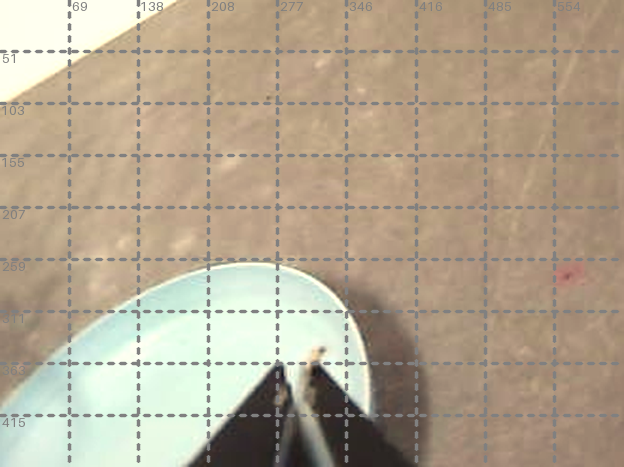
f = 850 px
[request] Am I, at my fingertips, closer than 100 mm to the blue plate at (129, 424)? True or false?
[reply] false
